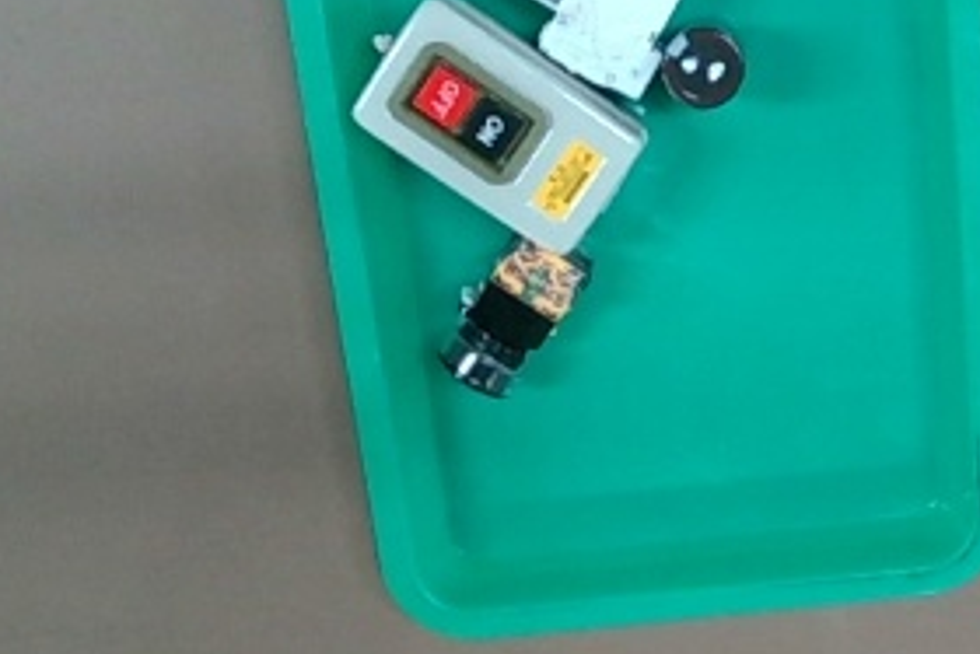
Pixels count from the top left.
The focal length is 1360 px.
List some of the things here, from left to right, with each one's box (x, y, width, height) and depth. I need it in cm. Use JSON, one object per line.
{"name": "black electrical component", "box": [441, 238, 151, 161], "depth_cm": 53.9}
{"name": "black electrical component", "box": [658, 24, 88, 84], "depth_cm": 49.8}

